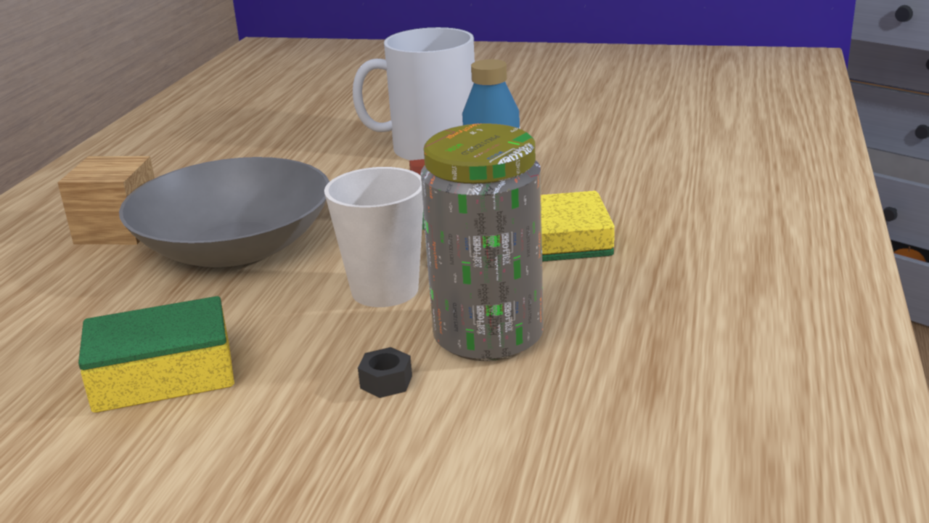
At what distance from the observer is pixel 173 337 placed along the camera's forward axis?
680 millimetres

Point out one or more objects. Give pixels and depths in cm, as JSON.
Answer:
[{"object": "mug", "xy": [421, 86], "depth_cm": 100.2}, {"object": "nut", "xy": [385, 372], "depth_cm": 67.2}]

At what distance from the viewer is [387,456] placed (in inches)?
24.46

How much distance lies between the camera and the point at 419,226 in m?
0.767

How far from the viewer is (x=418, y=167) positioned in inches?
37.19

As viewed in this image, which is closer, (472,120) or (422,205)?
(422,205)

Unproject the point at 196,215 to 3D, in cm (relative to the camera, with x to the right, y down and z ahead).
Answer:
(-24.3, -4.2, 92.4)

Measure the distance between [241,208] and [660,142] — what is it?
1.412ft

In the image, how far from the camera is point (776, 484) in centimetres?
58.1

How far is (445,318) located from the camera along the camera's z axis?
2.297ft

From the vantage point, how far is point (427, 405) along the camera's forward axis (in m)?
0.666

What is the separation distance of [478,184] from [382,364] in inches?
5.69

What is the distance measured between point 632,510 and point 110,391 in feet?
1.138

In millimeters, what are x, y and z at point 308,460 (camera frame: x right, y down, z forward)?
(-95, 121, 621)

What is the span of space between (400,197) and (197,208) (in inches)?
9.16

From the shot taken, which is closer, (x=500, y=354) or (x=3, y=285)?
(x=500, y=354)

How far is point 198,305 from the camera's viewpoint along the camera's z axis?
28.23 inches
